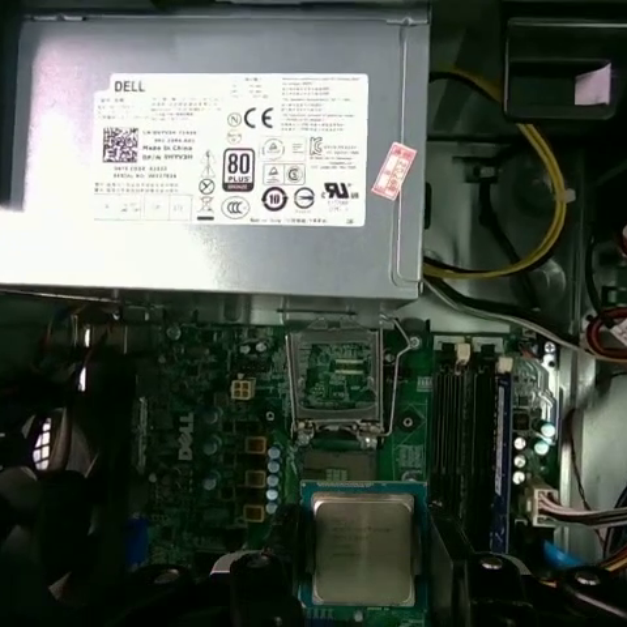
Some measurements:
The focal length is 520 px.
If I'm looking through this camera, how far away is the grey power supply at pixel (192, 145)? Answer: 14.3 centimeters
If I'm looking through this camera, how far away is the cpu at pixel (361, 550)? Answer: 15.1 centimeters
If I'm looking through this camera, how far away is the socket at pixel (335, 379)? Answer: 28.2 centimeters
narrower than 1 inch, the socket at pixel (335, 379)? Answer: No
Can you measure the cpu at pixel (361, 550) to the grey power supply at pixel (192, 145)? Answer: 12.6 centimeters
